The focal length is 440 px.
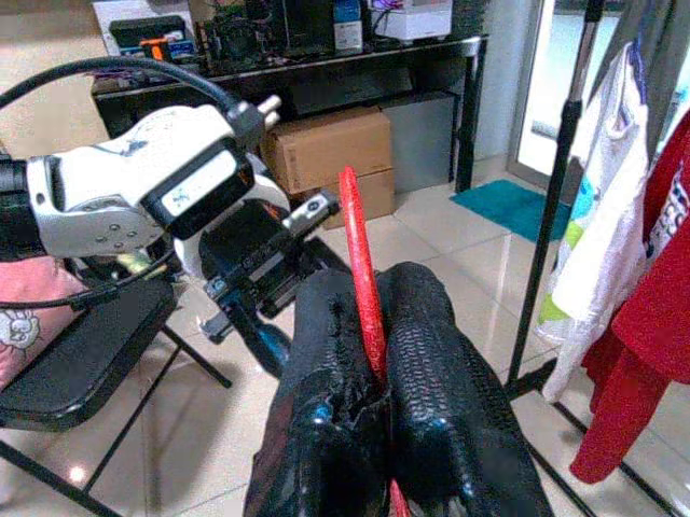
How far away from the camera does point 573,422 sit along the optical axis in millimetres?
984

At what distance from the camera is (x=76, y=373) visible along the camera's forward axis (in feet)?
2.674

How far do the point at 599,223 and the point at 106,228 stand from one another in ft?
1.963

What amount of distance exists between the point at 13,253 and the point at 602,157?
758 mm

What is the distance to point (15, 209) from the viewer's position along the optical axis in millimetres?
219

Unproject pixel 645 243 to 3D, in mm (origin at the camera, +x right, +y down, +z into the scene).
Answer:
(435, -11, 634)

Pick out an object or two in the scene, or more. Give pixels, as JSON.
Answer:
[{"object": "red wire", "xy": [355, 226]}]

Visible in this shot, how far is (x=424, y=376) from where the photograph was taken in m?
0.061

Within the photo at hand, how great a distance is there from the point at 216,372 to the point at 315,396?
1142mm

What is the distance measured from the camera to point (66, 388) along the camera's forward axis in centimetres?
79.2

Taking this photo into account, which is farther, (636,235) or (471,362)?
(636,235)

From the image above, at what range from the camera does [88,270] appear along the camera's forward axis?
43.57 inches

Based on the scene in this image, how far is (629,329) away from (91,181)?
1.923ft

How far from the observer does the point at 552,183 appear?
0.775m

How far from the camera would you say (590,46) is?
0.683m

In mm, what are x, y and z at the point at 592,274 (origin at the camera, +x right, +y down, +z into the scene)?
(343, 32, 607)

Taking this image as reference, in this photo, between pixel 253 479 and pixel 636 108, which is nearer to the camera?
pixel 253 479

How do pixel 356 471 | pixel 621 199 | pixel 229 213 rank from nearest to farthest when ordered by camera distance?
pixel 356 471, pixel 229 213, pixel 621 199
